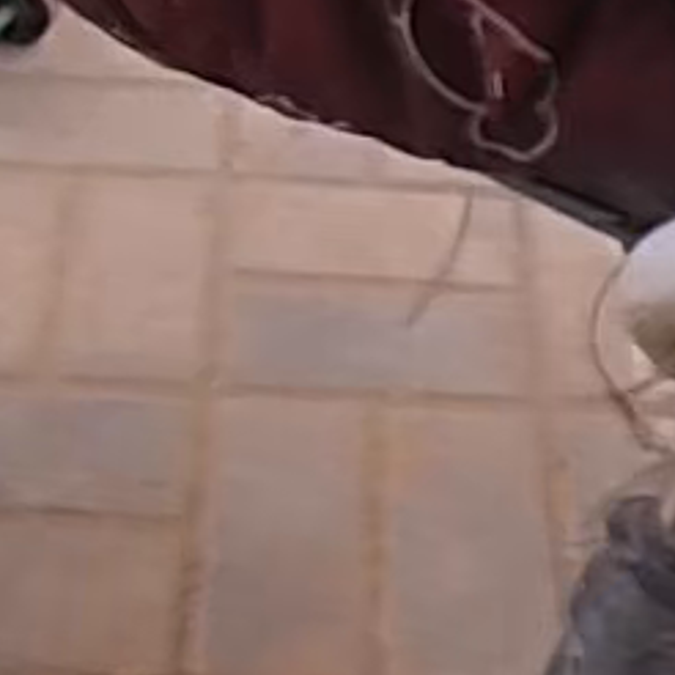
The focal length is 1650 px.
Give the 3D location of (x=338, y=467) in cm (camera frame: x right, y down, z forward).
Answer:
(0.0, 7.3, 94.4)

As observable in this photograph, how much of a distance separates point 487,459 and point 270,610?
179mm

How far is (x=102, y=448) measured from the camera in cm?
95.8

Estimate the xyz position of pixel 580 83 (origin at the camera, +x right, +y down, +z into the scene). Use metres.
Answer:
(0.084, -0.089, 0.585)

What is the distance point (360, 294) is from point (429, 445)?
0.388ft

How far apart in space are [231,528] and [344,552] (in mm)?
64

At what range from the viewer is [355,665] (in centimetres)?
85.6

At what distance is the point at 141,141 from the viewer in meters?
1.145

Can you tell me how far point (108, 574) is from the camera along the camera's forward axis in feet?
2.926

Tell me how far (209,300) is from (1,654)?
0.288 metres

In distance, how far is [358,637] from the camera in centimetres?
86.9

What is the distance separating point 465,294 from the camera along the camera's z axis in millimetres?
1073

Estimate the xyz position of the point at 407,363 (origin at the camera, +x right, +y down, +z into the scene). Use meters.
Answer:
(0.042, 0.015, 1.015)

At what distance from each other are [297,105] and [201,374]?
13.32 inches

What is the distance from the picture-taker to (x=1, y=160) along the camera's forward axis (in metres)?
1.119

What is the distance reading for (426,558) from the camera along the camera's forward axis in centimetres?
91.6

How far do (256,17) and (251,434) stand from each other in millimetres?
360

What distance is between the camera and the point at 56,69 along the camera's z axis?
118.8 centimetres
